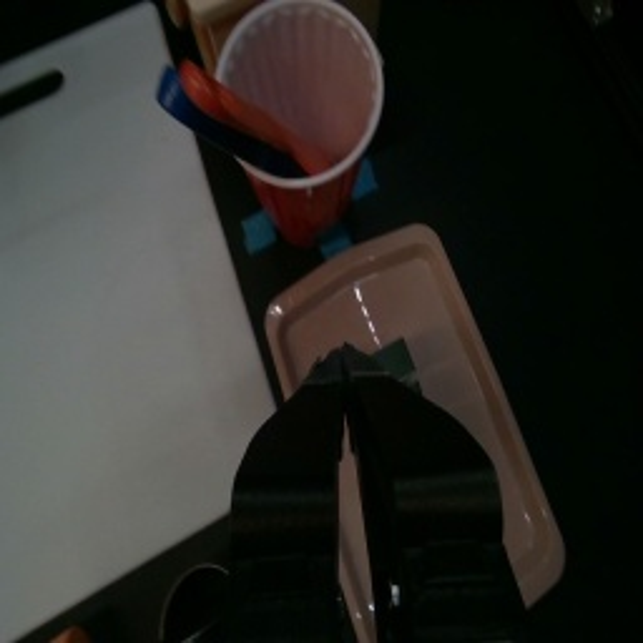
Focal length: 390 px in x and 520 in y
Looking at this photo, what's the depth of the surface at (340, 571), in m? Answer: 0.275 m.
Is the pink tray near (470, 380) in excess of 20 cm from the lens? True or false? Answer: True.
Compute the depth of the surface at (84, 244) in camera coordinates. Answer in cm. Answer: 34.4 cm.
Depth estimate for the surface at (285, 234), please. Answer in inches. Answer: 12.9 in.
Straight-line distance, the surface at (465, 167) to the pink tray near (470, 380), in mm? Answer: 149 mm.
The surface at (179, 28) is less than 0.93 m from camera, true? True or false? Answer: True.
